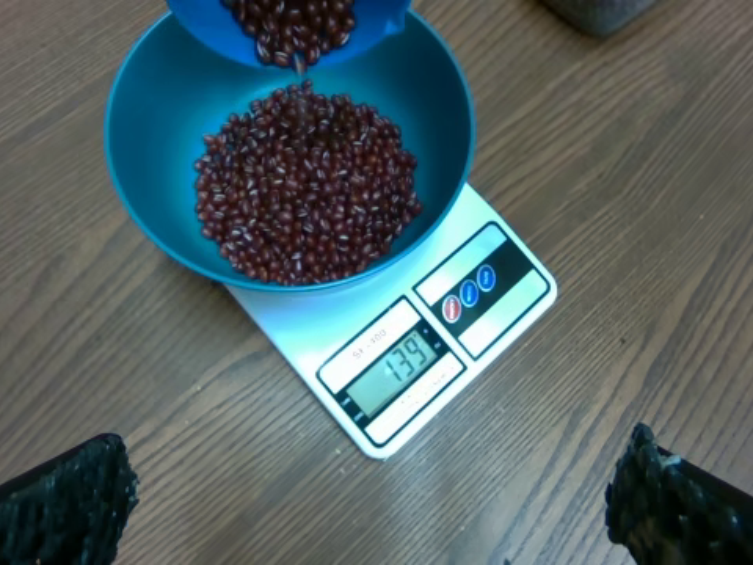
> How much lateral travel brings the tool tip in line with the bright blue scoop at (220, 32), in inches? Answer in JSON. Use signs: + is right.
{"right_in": -2.4}
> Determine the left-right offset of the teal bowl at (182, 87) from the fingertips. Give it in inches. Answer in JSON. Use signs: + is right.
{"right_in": -4.2}
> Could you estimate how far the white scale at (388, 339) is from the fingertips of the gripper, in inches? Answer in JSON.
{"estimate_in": 7.6}
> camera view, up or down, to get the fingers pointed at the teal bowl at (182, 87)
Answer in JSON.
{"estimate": "up"}
